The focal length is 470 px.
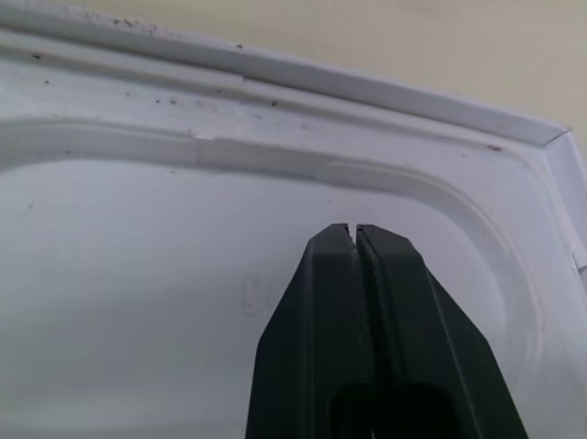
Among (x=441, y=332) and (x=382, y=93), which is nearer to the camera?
(x=441, y=332)

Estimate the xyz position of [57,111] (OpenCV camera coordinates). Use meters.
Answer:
(-0.044, -0.020, 0.089)

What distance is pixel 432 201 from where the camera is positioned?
0.120 m

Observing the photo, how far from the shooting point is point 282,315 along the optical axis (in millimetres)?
70

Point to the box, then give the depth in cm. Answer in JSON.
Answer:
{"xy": [410, 99], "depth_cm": 12.0}

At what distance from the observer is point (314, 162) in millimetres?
108

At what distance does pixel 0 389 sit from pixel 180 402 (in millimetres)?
28

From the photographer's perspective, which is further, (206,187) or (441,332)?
(206,187)

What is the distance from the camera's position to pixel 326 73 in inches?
4.26

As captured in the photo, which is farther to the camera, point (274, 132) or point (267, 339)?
point (274, 132)

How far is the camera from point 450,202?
0.394ft

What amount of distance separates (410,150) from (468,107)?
2.2 cm

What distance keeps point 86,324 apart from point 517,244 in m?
0.105

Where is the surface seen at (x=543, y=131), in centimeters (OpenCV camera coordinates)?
(7.5, -2.7, 13.7)

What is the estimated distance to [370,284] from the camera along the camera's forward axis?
2.83 inches

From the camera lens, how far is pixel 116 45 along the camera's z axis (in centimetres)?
9.6

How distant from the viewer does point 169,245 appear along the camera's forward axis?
0.093m

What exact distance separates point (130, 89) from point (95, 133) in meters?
0.012
